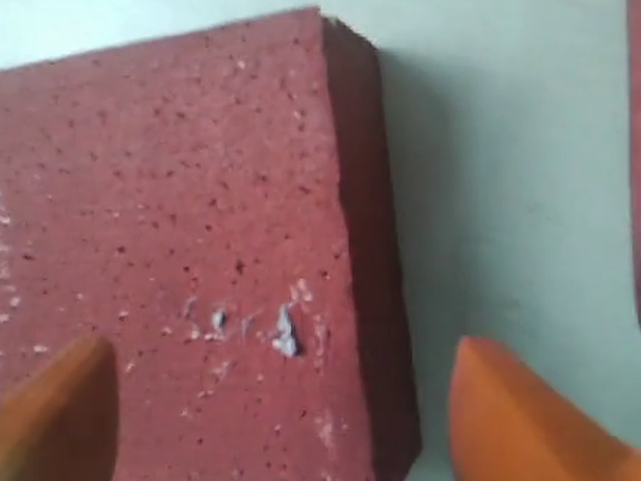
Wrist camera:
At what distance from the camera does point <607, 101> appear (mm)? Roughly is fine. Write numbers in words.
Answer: One hundred eighty millimetres.
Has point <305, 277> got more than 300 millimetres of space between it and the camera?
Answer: No.
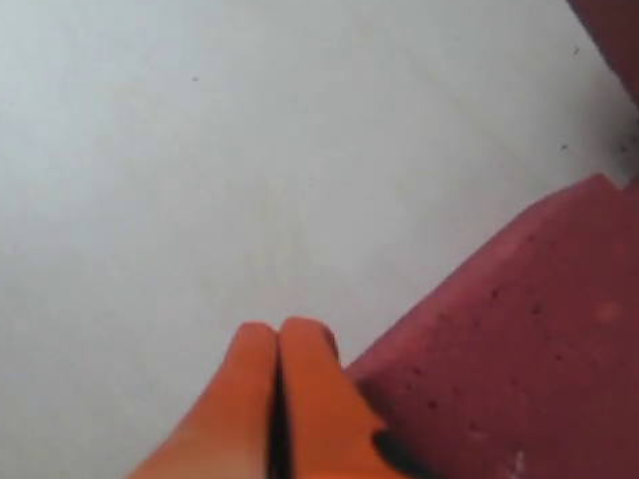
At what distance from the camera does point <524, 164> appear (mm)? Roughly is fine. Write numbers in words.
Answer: One hundred ninety-three millimetres.
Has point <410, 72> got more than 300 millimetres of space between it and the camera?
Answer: No.
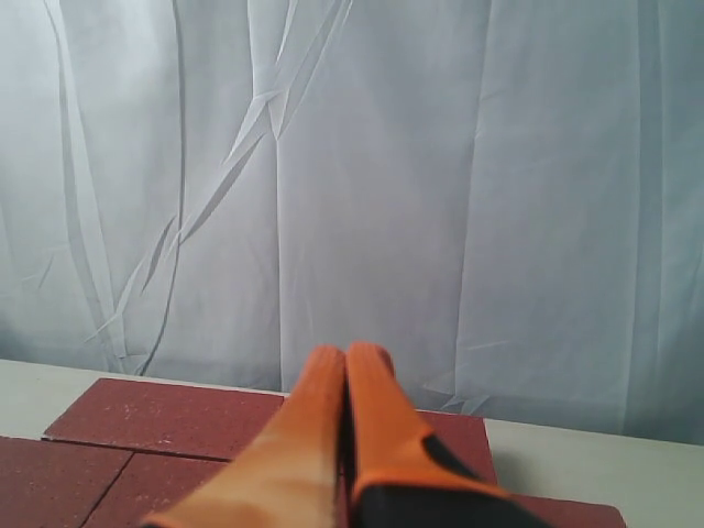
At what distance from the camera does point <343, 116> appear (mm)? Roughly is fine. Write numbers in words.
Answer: Six hundred fifty millimetres.
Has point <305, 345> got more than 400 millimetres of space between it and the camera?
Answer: Yes.
